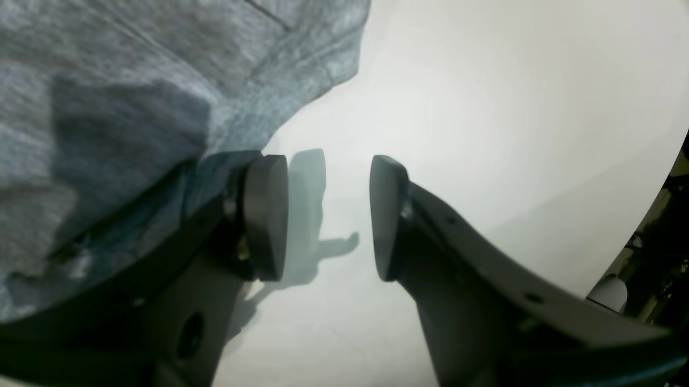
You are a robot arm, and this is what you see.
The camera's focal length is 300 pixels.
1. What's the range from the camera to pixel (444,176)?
18.6 centimeters
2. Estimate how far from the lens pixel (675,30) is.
22.1 centimeters
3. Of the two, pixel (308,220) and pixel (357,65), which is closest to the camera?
pixel (357,65)
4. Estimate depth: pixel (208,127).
10.4 centimeters
